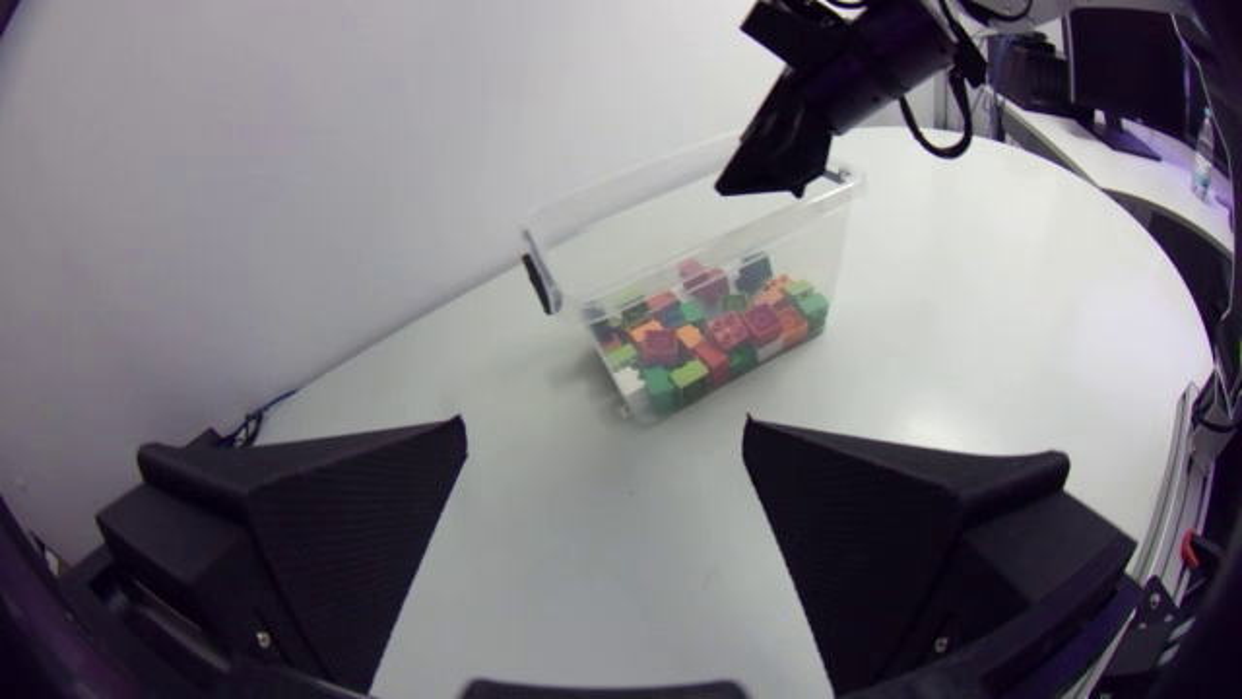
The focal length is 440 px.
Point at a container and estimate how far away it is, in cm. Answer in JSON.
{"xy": [687, 270], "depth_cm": 28.9}
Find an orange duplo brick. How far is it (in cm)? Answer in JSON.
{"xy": [790, 319], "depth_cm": 39.3}
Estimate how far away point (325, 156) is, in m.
0.504
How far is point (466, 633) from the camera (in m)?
0.285
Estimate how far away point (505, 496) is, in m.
0.388
